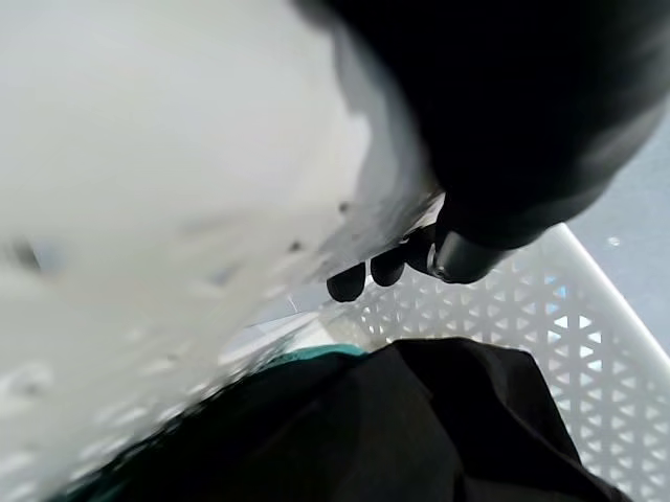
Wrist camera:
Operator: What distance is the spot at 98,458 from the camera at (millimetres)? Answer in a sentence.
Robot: Along the camera's viewing axis, the spot at 98,458 is 80 millimeters out.
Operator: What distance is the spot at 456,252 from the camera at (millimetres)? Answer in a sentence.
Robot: Along the camera's viewing axis, the spot at 456,252 is 88 millimeters out.
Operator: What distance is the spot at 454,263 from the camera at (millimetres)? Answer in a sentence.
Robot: Along the camera's viewing axis, the spot at 454,263 is 92 millimeters out.
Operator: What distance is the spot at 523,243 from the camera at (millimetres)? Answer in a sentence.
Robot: Along the camera's viewing axis, the spot at 523,243 is 77 millimeters out.
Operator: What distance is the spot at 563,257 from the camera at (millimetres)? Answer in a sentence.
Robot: Along the camera's viewing axis, the spot at 563,257 is 161 millimeters out.
